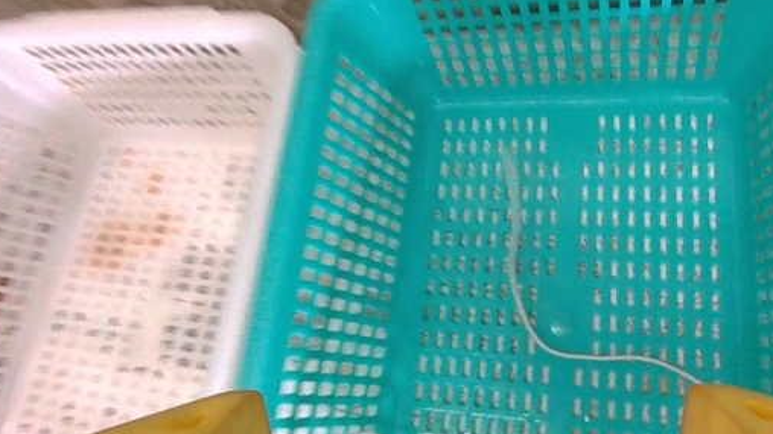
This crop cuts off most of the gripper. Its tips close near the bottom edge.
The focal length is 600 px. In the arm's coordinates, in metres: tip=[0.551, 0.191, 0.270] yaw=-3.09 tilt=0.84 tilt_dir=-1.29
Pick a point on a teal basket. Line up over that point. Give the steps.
Teal basket: at (671, 79)
Where the gripper would land: (586, 417)
Offset right in the picture ≈ 0.068 m
Offset up in the picture ≈ 0.186 m
Picture right, in the arm's axes = (cos(yaw), sin(yaw)) = (cos(-3.09), sin(-3.09)) = (-0.999, -0.052)
Picture up, in the arm's axes = (-sin(yaw), cos(yaw)) = (0.052, -0.999)
Move = offset right × picture right + offset up × picture up = 0.068 × (-0.999, -0.052) + 0.186 × (0.052, -0.999) = (-0.058, -0.189) m
Target = tip + move = (0.551, 0.191) + (-0.058, -0.189) = (0.493, 0.002) m
Length of the move = √((-0.058)² + (-0.189)²) = 0.198 m
Lined up already (within 0.02 m)? 0.198 ≥ 0.02, so no
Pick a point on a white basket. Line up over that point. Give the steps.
White basket: at (131, 125)
Where the gripper would land: (586, 417)
Offset right in the picture ≈ -0.317 m
Offset up in the picture ≈ 0.210 m
Picture right, in the arm's axes = (cos(yaw), sin(yaw)) = (cos(-3.09), sin(-3.09)) = (-0.999, -0.052)
Picture up, in the arm's axes = (-sin(yaw), cos(yaw)) = (0.052, -0.999)
Move = offset right × picture right + offset up × picture up = -0.317 × (-0.999, -0.052) + 0.210 × (0.052, -0.999) = (0.328, -0.193) m
Target = tip + move = (0.551, 0.191) + (0.328, -0.193) = (0.879, -0.002) m
Length of the move = √(0.328² + (-0.193)²) = 0.381 m
Lined up already (within 0.02 m)? 0.381 ≥ 0.02, so no
